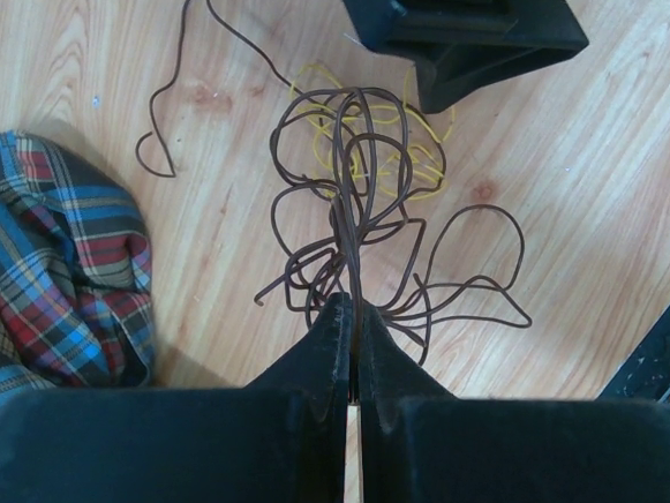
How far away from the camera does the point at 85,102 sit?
32.3 centimetres

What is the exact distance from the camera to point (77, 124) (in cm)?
32.9

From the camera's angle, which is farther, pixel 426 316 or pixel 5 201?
pixel 5 201

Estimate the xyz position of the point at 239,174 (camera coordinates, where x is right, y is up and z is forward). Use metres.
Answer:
(-0.058, 0.047, 0.307)

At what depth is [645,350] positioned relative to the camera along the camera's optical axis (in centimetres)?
28.3

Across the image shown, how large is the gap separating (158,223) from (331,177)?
0.406 feet

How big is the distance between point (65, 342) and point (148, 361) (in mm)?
51

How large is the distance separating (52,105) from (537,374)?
35.0 centimetres

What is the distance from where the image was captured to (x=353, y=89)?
0.884 ft

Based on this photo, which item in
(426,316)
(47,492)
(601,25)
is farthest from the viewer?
(426,316)

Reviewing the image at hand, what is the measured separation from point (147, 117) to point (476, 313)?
235mm

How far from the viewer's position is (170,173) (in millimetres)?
320

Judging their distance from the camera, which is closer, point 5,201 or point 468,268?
point 468,268

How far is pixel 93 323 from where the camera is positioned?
0.329 m

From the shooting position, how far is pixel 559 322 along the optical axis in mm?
275

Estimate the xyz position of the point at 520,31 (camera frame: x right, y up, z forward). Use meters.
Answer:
(0.059, 0.070, 0.155)

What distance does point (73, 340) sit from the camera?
0.309 meters

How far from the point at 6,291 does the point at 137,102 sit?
0.453ft

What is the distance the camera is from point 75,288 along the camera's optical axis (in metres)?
0.323

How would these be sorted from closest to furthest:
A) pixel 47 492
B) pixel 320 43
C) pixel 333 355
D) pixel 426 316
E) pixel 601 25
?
pixel 47 492 → pixel 333 355 → pixel 601 25 → pixel 320 43 → pixel 426 316

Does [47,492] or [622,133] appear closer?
[47,492]

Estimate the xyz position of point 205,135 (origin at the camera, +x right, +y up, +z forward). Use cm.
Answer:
(-7.9, 7.1, 30.6)

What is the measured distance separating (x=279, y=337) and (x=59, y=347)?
13.3cm
